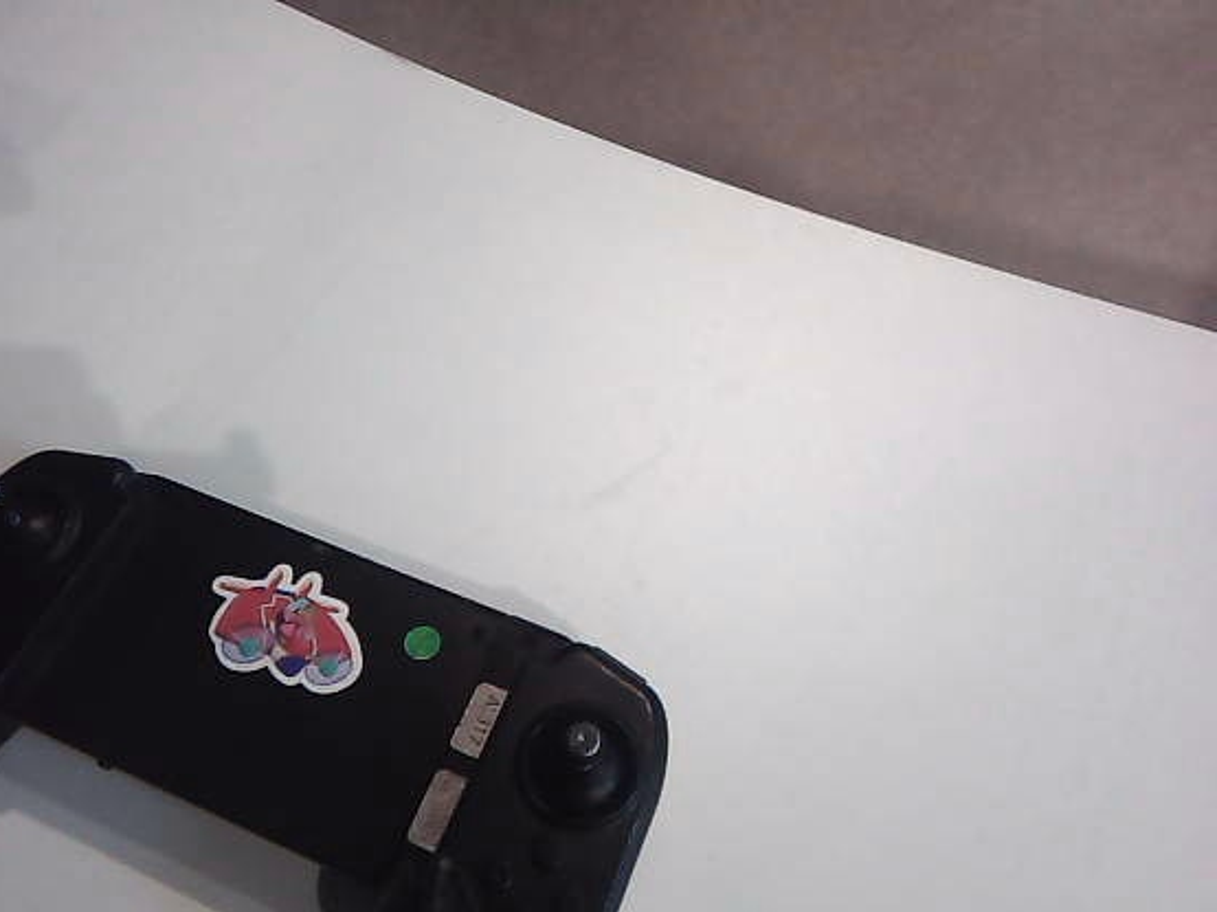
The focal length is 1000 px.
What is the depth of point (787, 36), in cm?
115.9
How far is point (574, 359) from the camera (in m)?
0.329
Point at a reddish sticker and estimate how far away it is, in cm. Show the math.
Location: (277, 625)
Opposite edges: (218, 609), (358, 641)
Size in the image = sqrt((358 - 218)^2 + (641 - 609)^2) = 144 px
True size ≈ 4.0 cm
Distance from the camera = focal length * true size / size in the image = 1000 * 4.0 / 144 = 27.8 cm
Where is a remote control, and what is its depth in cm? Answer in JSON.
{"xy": [458, 757], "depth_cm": 25.1}
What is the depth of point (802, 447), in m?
0.308
